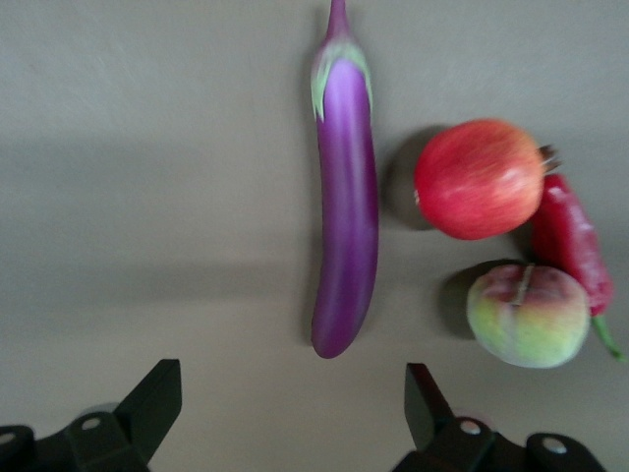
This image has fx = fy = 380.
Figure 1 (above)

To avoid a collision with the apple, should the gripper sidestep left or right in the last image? left
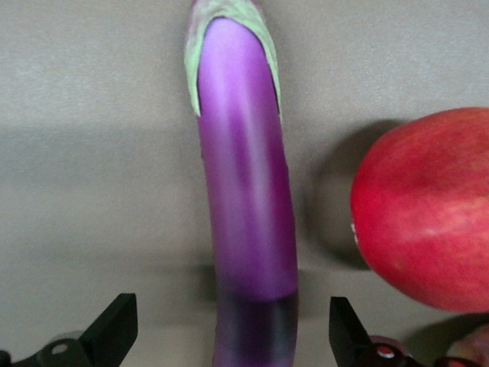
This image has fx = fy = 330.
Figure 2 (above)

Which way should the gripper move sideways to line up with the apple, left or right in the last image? right
